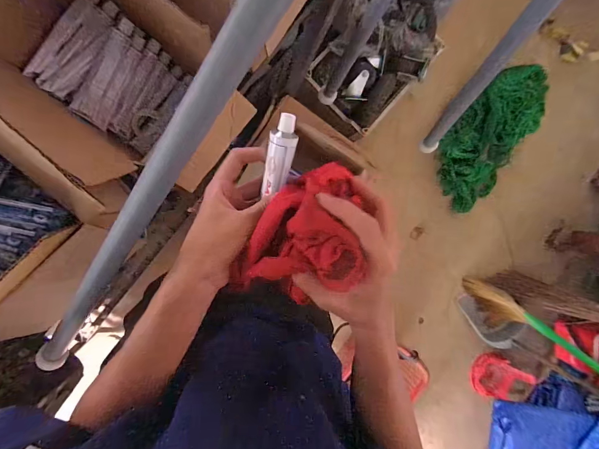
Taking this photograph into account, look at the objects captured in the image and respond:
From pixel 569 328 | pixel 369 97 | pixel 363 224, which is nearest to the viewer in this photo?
pixel 363 224

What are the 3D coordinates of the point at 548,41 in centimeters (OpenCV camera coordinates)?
(106.0, -78.0, 144.7)

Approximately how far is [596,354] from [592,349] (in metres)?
0.02

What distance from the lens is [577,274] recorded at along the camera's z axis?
139.3 cm

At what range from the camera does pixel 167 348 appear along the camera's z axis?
0.989 ft

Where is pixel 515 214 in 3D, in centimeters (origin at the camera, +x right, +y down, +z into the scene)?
(115.4, -5.2, 178.6)

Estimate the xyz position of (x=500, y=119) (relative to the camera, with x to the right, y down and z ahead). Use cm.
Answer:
(82.0, -42.8, 137.3)

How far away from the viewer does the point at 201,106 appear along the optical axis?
7.37 inches

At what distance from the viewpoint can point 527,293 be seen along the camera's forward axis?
142.9 centimetres

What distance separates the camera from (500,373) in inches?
60.84

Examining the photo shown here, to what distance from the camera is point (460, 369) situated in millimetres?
1598

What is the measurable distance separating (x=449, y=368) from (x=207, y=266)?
169.3 centimetres

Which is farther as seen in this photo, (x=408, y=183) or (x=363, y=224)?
(x=408, y=183)

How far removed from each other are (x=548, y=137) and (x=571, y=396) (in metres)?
1.15

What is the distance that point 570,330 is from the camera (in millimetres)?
1387

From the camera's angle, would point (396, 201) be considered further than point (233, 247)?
Yes

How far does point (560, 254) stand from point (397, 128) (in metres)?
0.92

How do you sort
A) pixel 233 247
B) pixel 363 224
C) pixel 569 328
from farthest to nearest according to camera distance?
1. pixel 569 328
2. pixel 233 247
3. pixel 363 224

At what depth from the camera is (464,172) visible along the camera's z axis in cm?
138.2

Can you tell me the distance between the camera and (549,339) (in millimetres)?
1458

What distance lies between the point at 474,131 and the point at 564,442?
109.4 cm

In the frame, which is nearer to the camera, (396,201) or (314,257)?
(314,257)

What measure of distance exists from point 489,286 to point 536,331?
0.871ft
